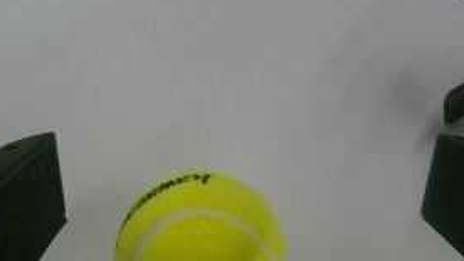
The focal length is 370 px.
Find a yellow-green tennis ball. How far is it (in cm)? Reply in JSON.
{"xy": [199, 251], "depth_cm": 11.7}
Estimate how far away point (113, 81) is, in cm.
22.2
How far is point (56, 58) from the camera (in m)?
0.220
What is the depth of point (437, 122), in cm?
27.5
